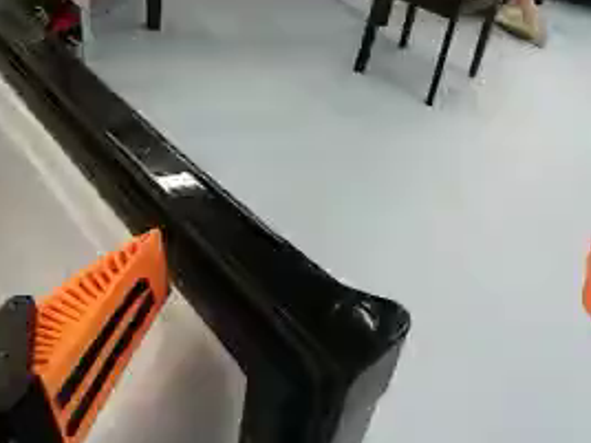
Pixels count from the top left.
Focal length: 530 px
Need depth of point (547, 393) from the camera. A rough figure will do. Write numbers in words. one hundred ten centimetres
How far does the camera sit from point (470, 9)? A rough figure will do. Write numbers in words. one hundred eighty-six centimetres
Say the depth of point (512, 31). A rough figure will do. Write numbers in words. two hundred eighty-five centimetres
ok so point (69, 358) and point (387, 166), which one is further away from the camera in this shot point (387, 166)
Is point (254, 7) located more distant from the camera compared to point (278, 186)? yes
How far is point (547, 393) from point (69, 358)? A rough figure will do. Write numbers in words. one hundred seventeen centimetres
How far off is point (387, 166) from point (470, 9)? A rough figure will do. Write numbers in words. seventy-seven centimetres
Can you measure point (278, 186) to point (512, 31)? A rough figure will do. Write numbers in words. two hundred thirteen centimetres
